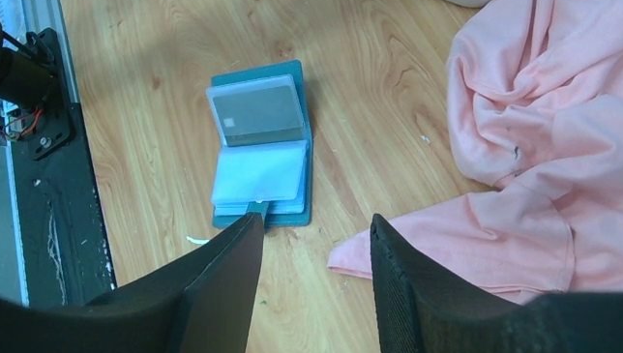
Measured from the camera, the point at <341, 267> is 13.6 inches away.
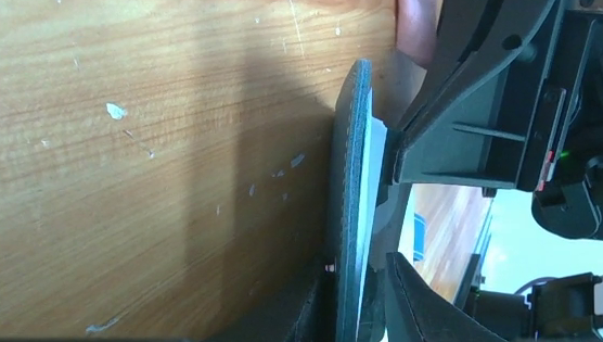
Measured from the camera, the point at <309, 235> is 6.4 inches away.
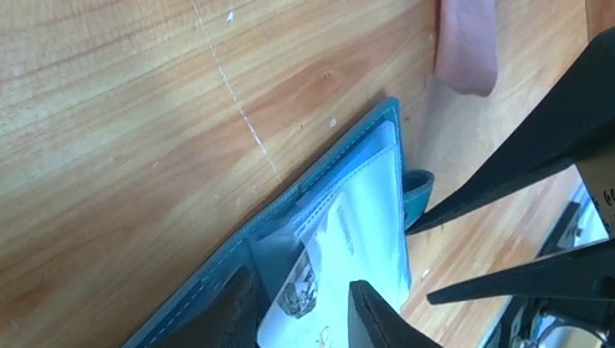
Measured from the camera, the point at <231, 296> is 4.8 inches away.
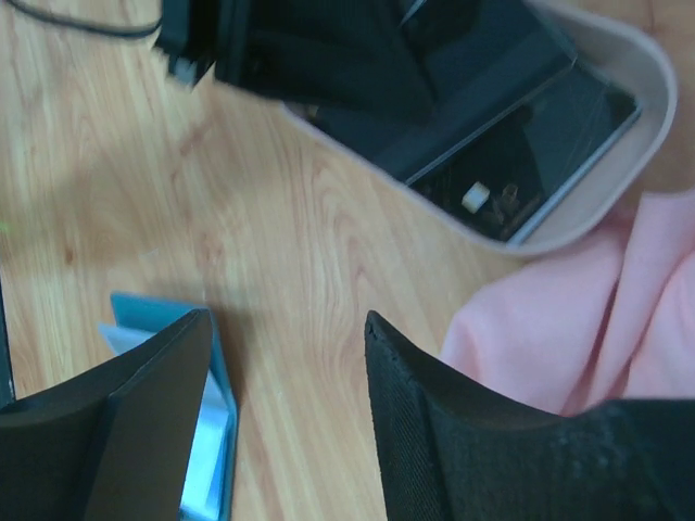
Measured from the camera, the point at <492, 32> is 6.7 inches away.
